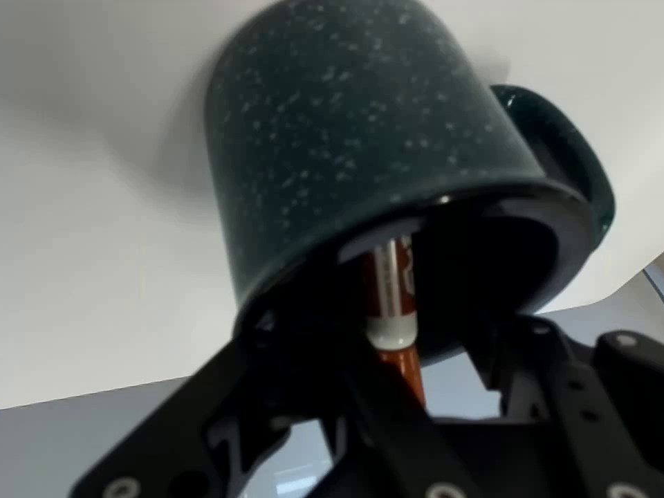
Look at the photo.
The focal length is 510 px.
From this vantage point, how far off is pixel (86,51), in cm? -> Depth: 15.0 centimeters.
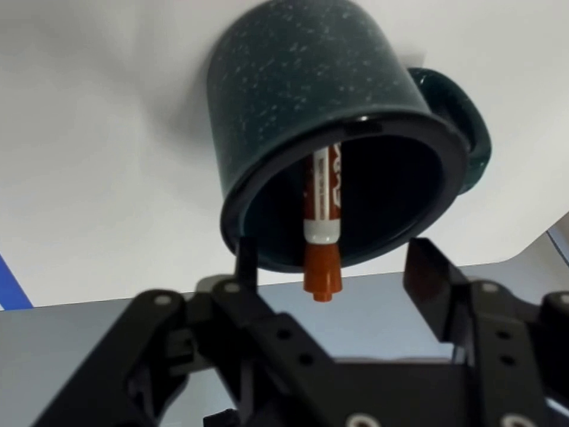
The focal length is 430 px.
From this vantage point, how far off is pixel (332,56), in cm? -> Depth: 16.5 centimeters.
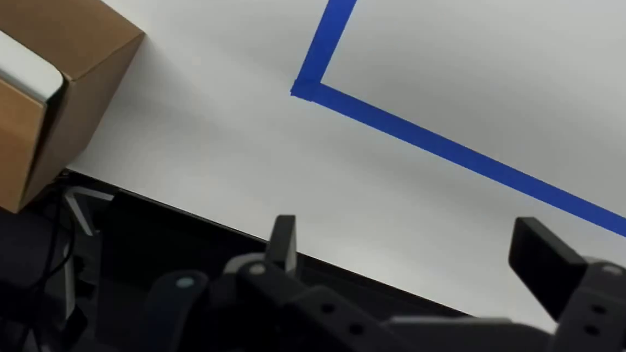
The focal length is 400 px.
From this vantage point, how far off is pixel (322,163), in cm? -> Depth: 47.6 centimeters.
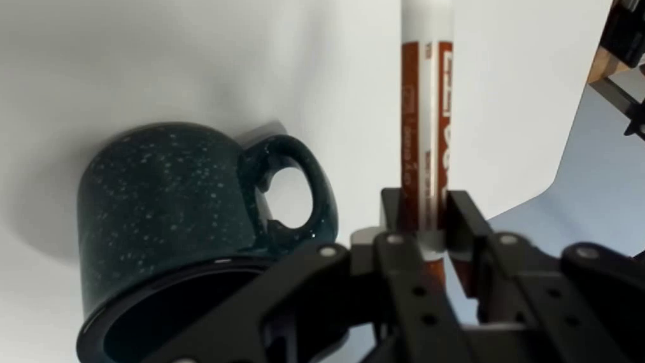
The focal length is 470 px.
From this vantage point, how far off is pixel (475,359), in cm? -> Depth: 7.7 centimeters.
